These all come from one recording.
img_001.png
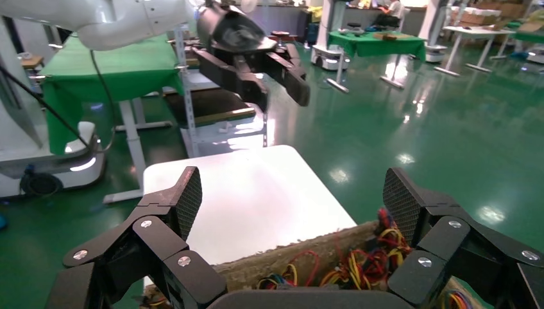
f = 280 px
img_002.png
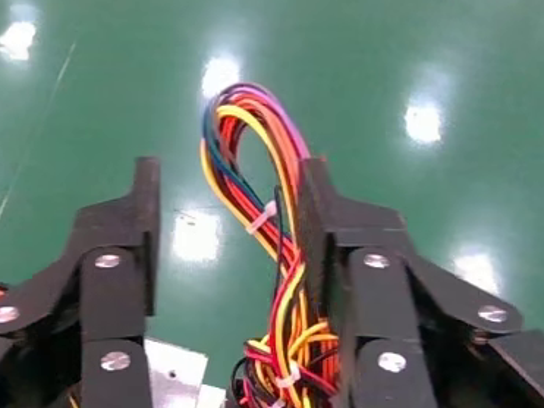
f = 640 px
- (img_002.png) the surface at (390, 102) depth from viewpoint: 2.20 m.
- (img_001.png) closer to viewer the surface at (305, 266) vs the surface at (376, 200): The surface at (305, 266).
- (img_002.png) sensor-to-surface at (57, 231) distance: 1.56 m.
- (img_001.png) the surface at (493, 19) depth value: 5.14 m.
